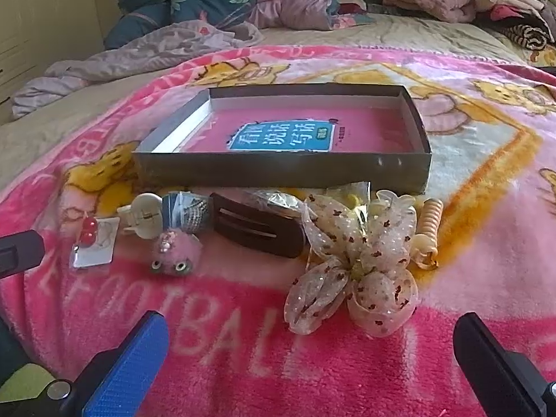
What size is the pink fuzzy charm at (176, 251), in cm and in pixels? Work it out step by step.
Real span ≈ 3.6 cm
Opposite edges: (172, 275), (181, 229)
Span in the image = sqrt((181 - 172)^2 + (275 - 229)^2) = 47 px
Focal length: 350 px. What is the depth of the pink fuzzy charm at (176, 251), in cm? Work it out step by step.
Depth = focal length * real span / span in the image = 350 * 3.6 / 47 = 26.8 cm
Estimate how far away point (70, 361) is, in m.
0.22
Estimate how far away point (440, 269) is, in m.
0.25
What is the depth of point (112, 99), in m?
0.73
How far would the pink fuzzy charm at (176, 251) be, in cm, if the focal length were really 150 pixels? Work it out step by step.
Depth = focal length * real span / span in the image = 150 * 3.6 / 47 = 11.5 cm
